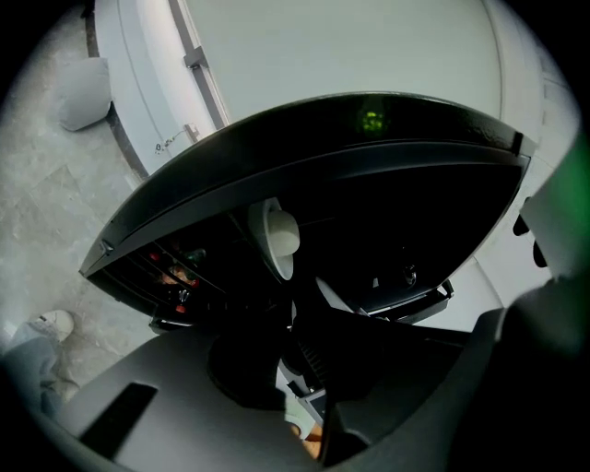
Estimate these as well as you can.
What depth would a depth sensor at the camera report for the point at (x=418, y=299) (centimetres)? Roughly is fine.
about 23cm
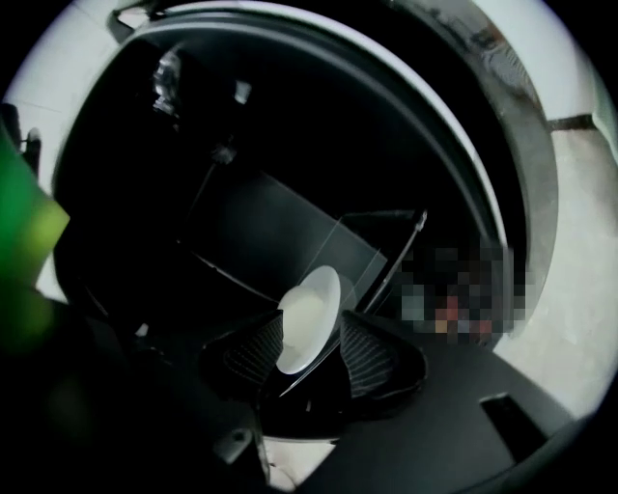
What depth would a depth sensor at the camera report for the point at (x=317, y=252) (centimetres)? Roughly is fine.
about 34cm
